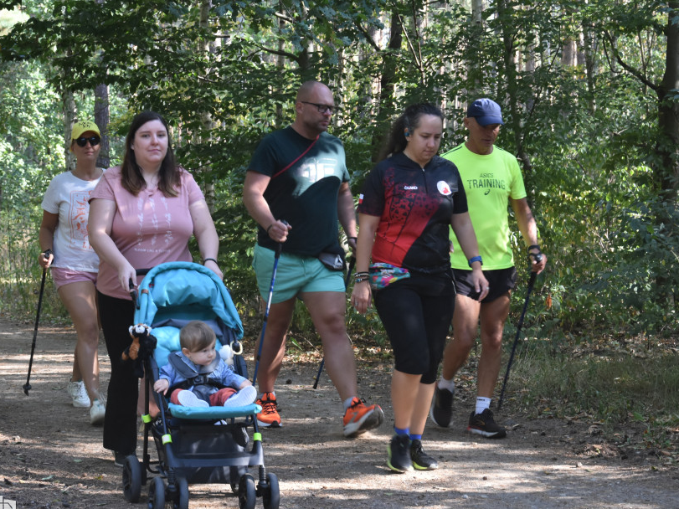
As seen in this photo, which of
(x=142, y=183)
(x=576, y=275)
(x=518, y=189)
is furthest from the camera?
(x=576, y=275)

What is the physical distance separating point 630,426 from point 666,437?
80 centimetres

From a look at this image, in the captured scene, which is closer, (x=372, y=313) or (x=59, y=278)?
(x=59, y=278)

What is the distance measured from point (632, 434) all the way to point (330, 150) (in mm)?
2966

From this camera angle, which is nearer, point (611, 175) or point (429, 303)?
point (429, 303)

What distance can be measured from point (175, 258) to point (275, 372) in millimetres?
3249

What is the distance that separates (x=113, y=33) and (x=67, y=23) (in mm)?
519

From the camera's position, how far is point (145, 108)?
19818 millimetres

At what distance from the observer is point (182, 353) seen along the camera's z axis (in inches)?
355

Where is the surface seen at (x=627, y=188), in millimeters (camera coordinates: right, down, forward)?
(3204, -731, 19513)

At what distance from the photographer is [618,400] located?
13.9 meters

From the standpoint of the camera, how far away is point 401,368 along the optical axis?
10.6 metres

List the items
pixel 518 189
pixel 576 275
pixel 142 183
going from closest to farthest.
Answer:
pixel 142 183 < pixel 518 189 < pixel 576 275

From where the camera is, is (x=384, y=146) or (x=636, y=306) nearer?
(x=384, y=146)

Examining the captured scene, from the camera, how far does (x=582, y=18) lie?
19172 mm

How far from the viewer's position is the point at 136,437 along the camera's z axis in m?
10.4

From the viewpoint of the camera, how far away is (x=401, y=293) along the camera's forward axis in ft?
34.7

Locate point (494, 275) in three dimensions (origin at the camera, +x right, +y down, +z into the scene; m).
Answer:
(1.09, 0.15, 12.37)

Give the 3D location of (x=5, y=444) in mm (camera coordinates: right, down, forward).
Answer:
(-2238, 1276, 11712)

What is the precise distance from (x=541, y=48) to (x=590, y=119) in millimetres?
1050

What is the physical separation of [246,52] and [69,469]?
35.2ft

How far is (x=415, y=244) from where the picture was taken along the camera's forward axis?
35.0ft

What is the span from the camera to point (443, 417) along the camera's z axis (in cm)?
1324
